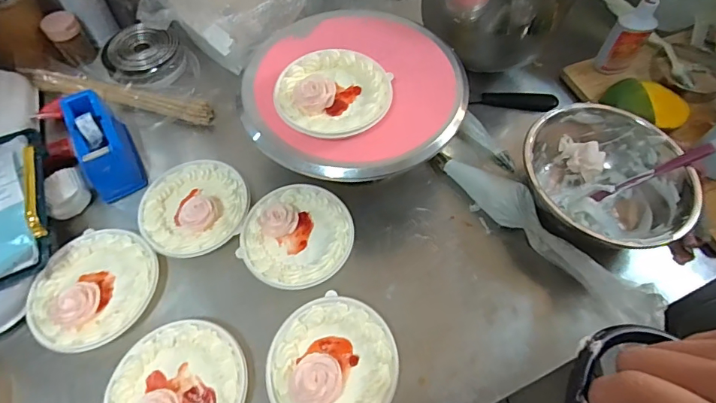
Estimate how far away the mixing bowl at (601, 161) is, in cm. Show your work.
Edge pixels: (526, 179), (700, 179)
Real span ~ 23.3 cm
Span in pixels = 700 - 526 = 174 px
Focal length ~ 440 px
Distance = focal length * real span / span in pixels = 440 * 23.3 / 174 = 58.9 cm
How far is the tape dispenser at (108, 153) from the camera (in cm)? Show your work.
Edge pixels: (80, 91), (124, 198)
Real span ~ 15.9 cm
Span in pixels = sqrt((124 - 80)**2 + (198 - 91)**2) = 116 px
Distance = focal length * real span / span in pixels = 440 * 15.9 / 116 = 60.3 cm
